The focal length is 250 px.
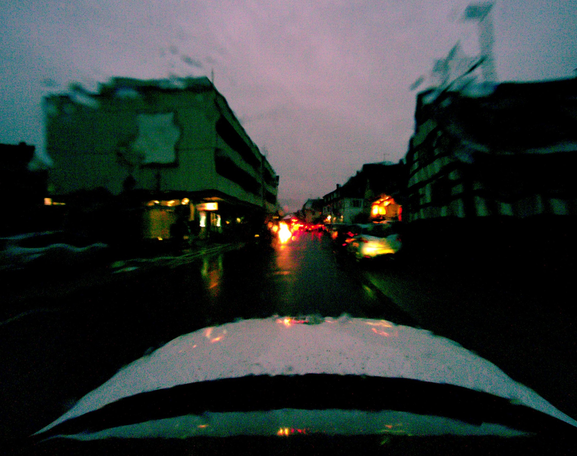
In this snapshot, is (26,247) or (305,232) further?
(305,232)

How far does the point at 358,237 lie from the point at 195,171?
46.6 ft

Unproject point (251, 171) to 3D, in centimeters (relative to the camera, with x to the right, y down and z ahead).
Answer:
(-415, -632, 2822)

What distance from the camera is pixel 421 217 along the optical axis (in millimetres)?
15037

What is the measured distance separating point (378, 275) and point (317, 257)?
13.4ft

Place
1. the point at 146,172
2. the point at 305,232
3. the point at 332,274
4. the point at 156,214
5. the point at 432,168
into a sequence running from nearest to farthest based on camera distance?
the point at 332,274 → the point at 432,168 → the point at 156,214 → the point at 146,172 → the point at 305,232

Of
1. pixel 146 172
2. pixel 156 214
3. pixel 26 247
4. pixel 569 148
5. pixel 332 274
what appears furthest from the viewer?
pixel 146 172

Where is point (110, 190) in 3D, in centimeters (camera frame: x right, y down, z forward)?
(-1309, -273, 1911)

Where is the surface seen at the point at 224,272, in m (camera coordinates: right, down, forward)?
(-2.00, 1.39, 8.02)

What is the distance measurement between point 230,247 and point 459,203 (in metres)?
13.0

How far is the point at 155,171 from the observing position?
1866cm

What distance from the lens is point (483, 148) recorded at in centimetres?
610

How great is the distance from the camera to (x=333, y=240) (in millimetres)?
23887

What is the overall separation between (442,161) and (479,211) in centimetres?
347

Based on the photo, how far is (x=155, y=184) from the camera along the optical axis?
1870cm

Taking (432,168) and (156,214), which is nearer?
(432,168)

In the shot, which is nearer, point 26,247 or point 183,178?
point 26,247

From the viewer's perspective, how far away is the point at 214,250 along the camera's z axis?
14.2 metres

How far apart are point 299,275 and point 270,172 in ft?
115

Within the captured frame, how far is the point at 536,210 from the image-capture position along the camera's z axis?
366 inches

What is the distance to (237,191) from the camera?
75.2ft

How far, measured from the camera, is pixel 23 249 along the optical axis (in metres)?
8.28

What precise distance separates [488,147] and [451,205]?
5.84m
